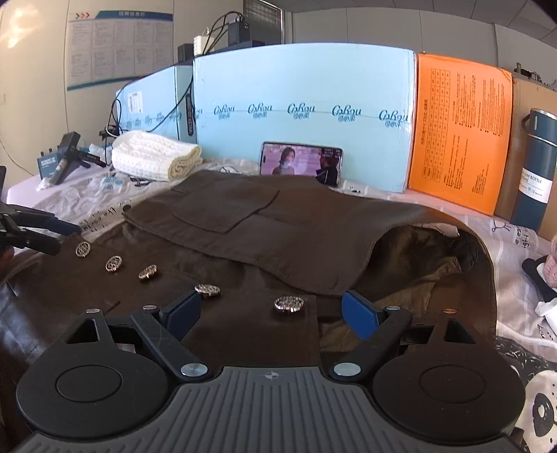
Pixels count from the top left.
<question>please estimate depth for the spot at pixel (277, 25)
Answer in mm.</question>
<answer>About 3236 mm.</answer>
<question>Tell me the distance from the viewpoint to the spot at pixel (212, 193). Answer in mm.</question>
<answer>About 374 mm.</answer>
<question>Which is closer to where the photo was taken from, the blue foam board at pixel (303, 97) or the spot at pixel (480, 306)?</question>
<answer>The spot at pixel (480, 306).</answer>
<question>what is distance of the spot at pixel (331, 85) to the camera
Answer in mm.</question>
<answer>About 412 mm.</answer>
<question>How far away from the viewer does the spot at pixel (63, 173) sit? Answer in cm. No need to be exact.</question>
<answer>About 63 cm.</answer>
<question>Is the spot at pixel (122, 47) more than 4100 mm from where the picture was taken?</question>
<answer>Nope.</answer>
